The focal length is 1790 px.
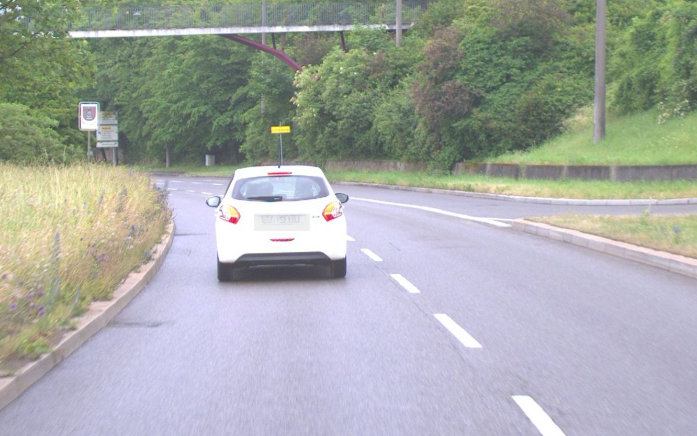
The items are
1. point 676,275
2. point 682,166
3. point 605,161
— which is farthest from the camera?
point 605,161

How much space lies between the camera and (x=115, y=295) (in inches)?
687

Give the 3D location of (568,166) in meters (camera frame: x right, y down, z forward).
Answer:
(6.83, -1.60, 55.78)

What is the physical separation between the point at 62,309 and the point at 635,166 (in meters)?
35.8

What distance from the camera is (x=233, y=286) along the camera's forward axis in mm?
21524

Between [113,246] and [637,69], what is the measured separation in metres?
43.2

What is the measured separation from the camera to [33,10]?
39545 millimetres

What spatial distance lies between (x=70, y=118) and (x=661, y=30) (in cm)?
2232

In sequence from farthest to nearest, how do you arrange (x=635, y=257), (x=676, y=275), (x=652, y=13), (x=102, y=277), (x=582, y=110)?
(x=652, y=13)
(x=582, y=110)
(x=635, y=257)
(x=676, y=275)
(x=102, y=277)

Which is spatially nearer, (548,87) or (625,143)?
(625,143)

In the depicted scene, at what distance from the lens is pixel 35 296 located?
14169 millimetres

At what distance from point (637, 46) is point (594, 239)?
33.4 m

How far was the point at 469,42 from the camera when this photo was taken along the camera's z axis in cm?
6883

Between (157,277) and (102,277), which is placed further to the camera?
(157,277)

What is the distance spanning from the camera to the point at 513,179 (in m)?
55.3

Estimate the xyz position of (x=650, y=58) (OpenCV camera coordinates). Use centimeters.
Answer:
(1023, -537, 6045)

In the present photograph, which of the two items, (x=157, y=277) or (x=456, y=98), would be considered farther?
(x=456, y=98)

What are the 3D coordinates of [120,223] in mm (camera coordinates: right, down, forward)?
(-2817, 67, 22142)

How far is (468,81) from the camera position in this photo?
66.8 meters

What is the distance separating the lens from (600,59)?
6669 cm

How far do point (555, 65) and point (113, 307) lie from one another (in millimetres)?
50125

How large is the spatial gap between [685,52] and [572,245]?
29.4m

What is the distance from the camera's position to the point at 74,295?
1465cm
